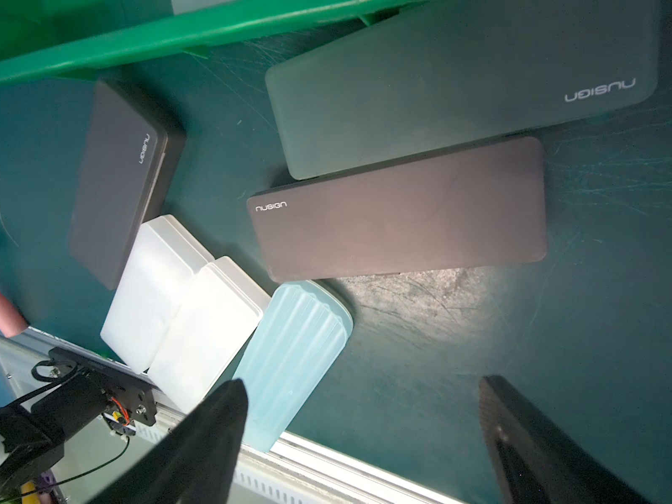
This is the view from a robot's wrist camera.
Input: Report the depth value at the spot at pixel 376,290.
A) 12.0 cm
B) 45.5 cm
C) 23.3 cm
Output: C) 23.3 cm
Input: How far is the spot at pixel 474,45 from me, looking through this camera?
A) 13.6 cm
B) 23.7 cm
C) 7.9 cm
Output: A) 13.6 cm
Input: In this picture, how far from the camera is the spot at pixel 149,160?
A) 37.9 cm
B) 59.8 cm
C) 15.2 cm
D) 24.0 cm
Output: D) 24.0 cm
